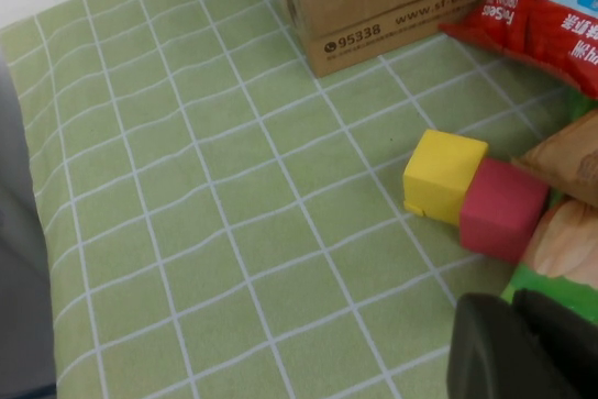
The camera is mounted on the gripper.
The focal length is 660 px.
[request] Pushed sideways the short way to the frame's border, which border does the red cube seen at (x=501, y=208) hit, right or left?
[reply] Right
[request] Ignoring the half of the frame that the red cube seen at (x=501, y=208) is missing from, which half remains to look at, left or right?
[reply] Right
